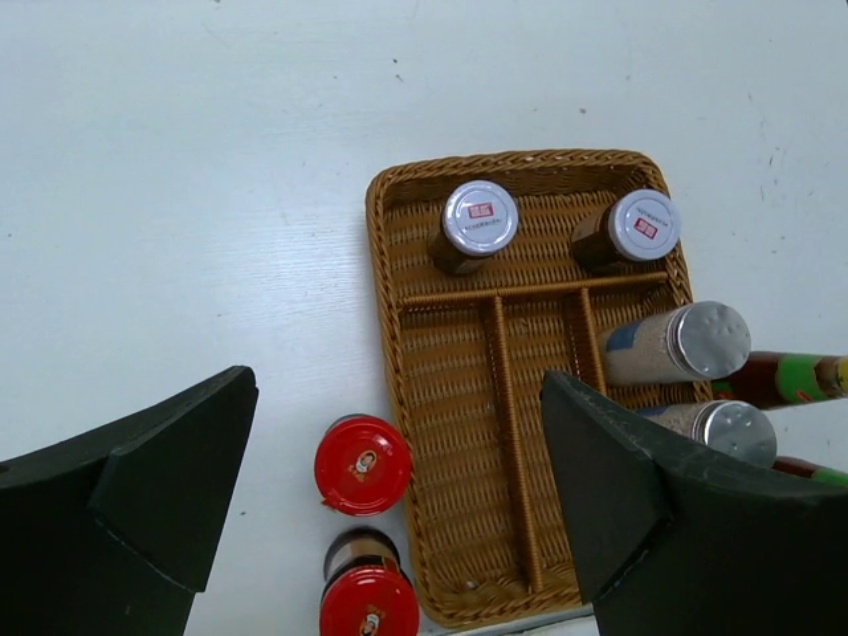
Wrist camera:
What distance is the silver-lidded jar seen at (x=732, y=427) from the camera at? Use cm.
36.7 centimetres
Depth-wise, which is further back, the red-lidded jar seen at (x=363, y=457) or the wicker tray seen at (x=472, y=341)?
the wicker tray
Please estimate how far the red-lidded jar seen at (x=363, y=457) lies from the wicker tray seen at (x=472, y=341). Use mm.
196 millimetres
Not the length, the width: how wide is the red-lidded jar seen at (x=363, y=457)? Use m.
0.065 metres
